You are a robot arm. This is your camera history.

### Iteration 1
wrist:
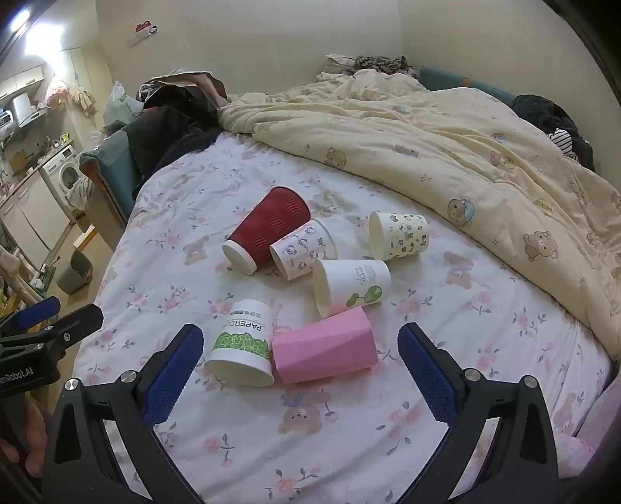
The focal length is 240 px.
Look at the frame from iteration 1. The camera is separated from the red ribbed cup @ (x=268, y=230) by 33.0 centimetres.

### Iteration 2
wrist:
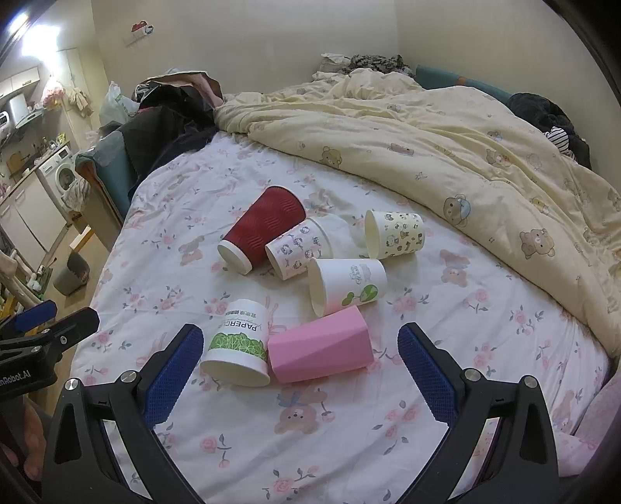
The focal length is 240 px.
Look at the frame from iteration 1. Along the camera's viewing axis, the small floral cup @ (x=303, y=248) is 29.5 centimetres out.
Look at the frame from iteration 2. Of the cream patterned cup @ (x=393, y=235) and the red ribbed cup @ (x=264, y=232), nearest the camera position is the cream patterned cup.
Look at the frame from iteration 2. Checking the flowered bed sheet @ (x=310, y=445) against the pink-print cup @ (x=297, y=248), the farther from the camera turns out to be the pink-print cup.
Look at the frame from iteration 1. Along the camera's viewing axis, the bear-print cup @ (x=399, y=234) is 27.8 centimetres out.
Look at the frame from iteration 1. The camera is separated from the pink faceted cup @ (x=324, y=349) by 20.5 centimetres.
